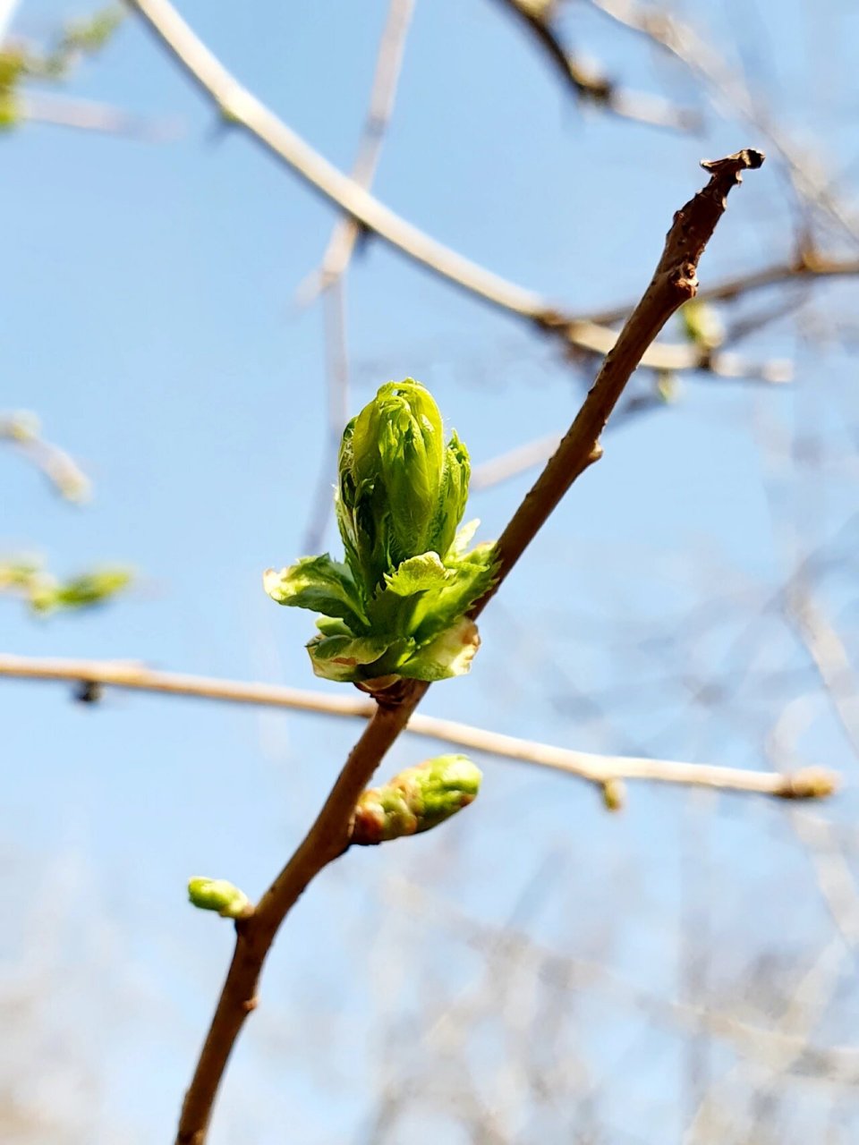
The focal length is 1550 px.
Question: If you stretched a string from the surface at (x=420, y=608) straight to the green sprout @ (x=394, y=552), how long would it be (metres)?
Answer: That's roughly 0.006 m.

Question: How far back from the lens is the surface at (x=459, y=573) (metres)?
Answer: Maybe 0.136 m.

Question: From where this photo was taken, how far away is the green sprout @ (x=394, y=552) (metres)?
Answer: 0.138 m, roughly.

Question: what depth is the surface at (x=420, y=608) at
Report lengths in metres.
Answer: The camera is 0.139 m from the surface at (x=420, y=608).

